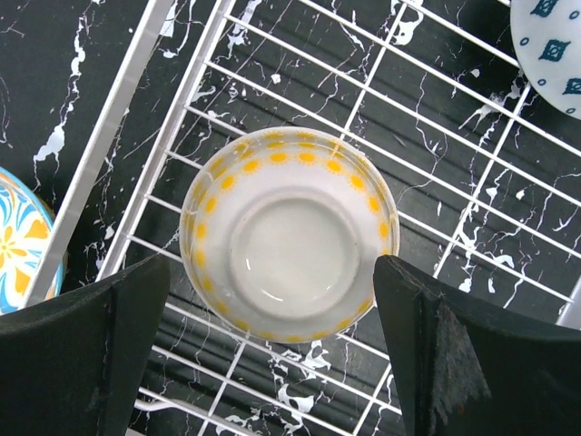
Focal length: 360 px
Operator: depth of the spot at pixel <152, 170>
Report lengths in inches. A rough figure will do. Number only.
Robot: 8
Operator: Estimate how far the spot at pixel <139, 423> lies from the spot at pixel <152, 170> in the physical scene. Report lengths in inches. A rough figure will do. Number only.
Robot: 7
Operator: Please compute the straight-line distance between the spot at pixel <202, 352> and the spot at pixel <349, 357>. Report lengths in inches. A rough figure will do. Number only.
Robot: 4
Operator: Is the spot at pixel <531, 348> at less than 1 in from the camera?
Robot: no
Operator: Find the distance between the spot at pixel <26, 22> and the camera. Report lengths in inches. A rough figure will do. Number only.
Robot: 9
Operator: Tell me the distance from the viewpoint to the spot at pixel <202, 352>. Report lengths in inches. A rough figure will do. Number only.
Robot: 10
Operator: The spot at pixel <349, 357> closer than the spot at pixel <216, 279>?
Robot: no
